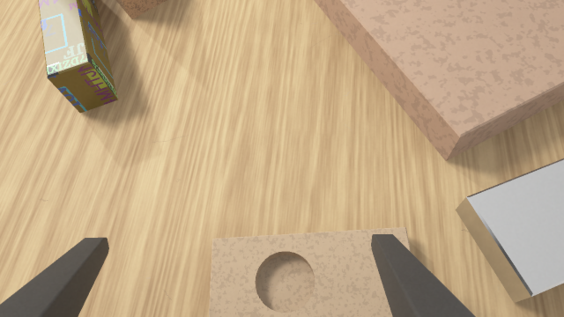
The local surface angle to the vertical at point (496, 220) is 90°.
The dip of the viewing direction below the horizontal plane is 62°.
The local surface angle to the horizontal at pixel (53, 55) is 0°.
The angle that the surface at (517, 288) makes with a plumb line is 0°.
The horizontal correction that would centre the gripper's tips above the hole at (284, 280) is 0.6 inches.
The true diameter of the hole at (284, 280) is 0.9 inches.
